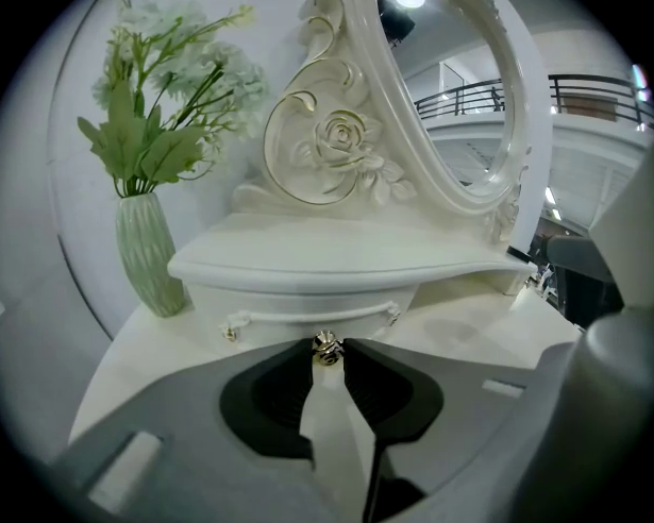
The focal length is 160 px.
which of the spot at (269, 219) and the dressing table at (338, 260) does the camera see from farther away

The spot at (269, 219)

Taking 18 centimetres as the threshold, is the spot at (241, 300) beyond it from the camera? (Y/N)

N

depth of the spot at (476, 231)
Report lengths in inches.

Around 11.5 inches

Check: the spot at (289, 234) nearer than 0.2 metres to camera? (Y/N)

Y

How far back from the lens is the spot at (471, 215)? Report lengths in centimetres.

Around 25.6 centimetres

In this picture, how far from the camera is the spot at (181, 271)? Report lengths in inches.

Around 3.0 inches

